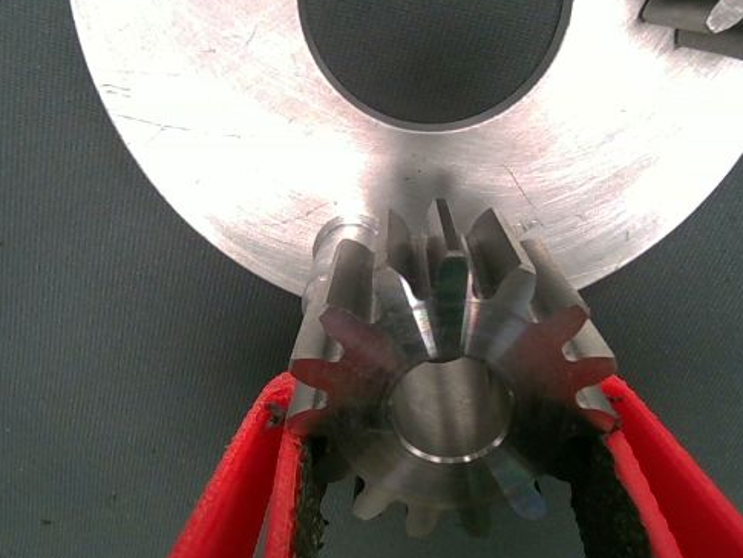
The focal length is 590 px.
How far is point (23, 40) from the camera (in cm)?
11.9
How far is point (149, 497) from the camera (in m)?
0.163
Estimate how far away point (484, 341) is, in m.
0.070
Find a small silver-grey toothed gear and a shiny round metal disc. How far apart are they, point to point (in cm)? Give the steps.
Small silver-grey toothed gear: at (451, 362), depth: about 7.4 cm
Shiny round metal disc: at (219, 98), depth: about 11.8 cm
Difference across the image: about 6.0 cm
Depth difference = 11.8 - 7.4 = 4.4 cm
Distance = sqrt(difference across the image^2 + depth difference^2) = sqrt(6.0^2 + 4.4^2) = 7.4 cm
